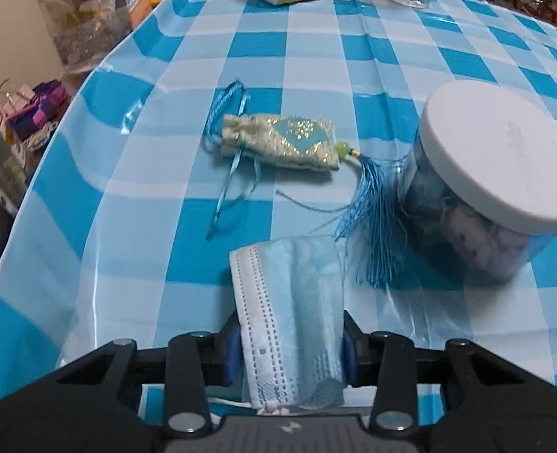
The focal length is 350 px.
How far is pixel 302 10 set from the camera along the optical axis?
1.223ft

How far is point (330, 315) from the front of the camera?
12.4cm

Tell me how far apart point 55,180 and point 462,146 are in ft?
0.666

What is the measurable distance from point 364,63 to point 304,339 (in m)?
0.272

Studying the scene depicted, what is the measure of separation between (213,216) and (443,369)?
153mm

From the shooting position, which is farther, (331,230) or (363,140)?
(363,140)

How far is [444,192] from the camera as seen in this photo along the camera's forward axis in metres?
0.151

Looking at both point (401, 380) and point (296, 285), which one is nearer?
point (401, 380)

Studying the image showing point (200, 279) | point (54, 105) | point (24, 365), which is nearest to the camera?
point (24, 365)

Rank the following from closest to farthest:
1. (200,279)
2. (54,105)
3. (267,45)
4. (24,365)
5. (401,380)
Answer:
(401,380), (24,365), (200,279), (54,105), (267,45)

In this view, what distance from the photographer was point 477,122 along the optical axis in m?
0.149

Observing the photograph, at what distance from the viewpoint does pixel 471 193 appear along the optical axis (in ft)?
0.432

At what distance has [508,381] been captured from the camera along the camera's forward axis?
0.069 metres

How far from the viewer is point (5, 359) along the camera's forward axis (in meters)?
0.097

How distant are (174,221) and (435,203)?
0.146 m

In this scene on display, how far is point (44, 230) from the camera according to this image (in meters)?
0.141

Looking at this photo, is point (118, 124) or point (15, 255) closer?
point (15, 255)

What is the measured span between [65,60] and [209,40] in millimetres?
156

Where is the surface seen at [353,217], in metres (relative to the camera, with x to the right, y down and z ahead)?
(0.044, -0.006, 0.204)

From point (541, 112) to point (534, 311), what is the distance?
120mm

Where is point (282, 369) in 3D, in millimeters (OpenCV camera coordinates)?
(1, 51, 118)

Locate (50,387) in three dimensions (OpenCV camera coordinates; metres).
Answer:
(-0.052, 0.036, 0.062)

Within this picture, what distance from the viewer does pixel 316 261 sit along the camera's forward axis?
137mm
